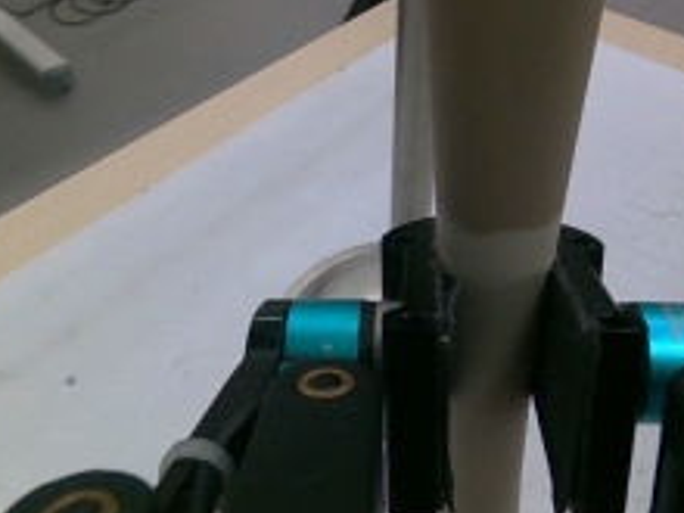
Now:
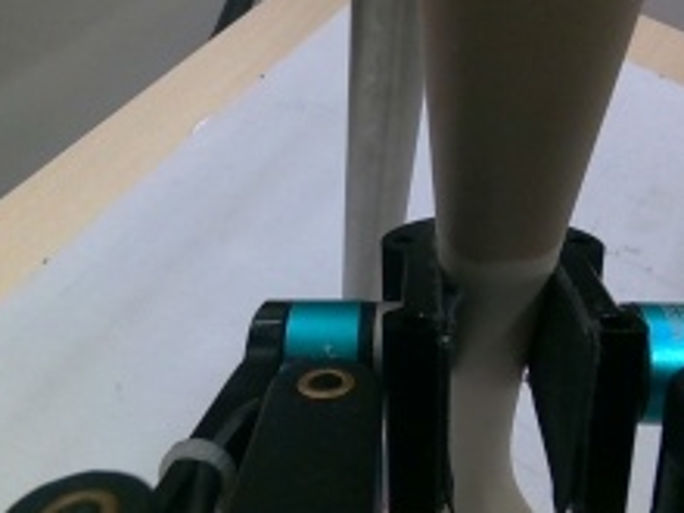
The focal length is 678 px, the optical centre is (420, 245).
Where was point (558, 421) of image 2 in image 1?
on the gripper
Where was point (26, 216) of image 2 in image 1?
[134, 159]
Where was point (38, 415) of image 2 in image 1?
[126, 301]
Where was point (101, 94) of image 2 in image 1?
hidden
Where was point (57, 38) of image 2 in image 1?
[166, 104]
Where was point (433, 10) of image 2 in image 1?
on the gripper
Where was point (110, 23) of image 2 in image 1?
[213, 92]
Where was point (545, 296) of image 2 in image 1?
on the gripper
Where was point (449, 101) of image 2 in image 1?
on the gripper
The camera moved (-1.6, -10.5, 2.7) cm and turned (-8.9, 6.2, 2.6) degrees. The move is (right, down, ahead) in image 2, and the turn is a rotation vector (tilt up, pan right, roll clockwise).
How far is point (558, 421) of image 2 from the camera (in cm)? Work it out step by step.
Match in image 1: it moves with the camera, so can't triangulate
Depth ≈ 8.7 cm
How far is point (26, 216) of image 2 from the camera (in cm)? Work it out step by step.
Match in image 1: (134, 159)
Lens distortion: small
Without the rotation = (134, 159) rotated by (8.9, -6.2, -2.6) degrees = (25, 57)
Parallax in y = 57 − 216 = -159 px
Pixels from centre = 57 − 245 = -188 px
Depth = (focal length × move down − pixels from centre × move ahead) ÷ parallax = (678 × (-10.5) − (-188) × 2.7) ÷ (-159) = (-7119 − (-507.6)) ÷ (-159) = -6611.4 ÷ (-159) = 41.6 cm
